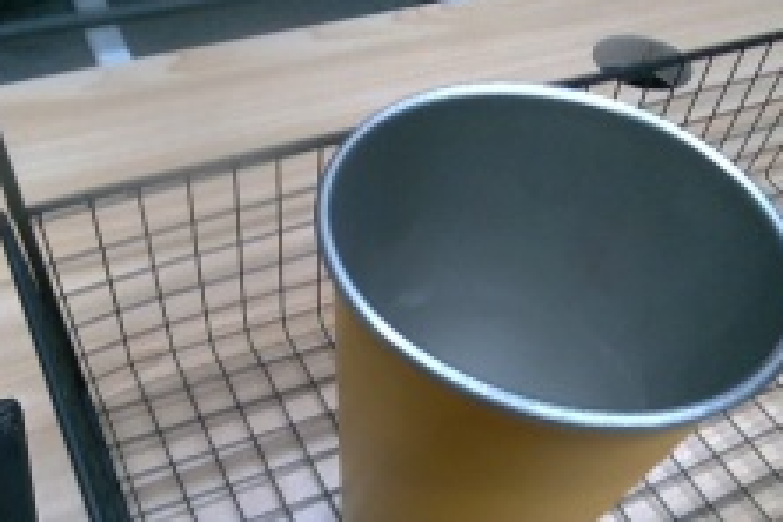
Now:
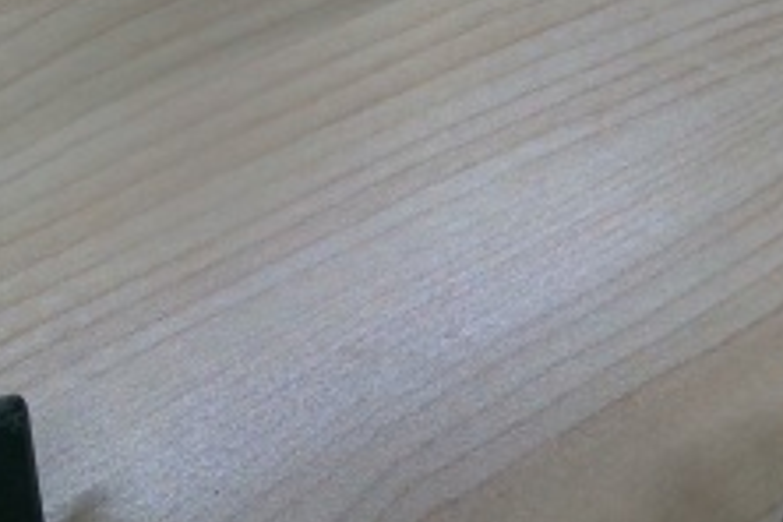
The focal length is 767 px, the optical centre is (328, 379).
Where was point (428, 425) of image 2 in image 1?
out of view
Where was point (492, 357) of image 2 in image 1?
out of view
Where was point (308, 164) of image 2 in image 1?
out of view
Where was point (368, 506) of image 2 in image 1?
out of view
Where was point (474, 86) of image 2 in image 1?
out of view
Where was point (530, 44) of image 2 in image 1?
out of view
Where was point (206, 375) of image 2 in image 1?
out of view
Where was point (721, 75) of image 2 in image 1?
out of view
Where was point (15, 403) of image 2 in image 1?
on the gripper
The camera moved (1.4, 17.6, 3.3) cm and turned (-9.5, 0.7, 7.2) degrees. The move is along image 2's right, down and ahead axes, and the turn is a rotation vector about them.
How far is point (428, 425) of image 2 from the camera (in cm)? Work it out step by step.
Same point in image 1: out of view, so can't triangulate
Depth ≈ 10.6 cm
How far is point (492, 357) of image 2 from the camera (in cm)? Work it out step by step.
Same point in image 1: out of view, so can't triangulate
Depth ≈ 11.1 cm
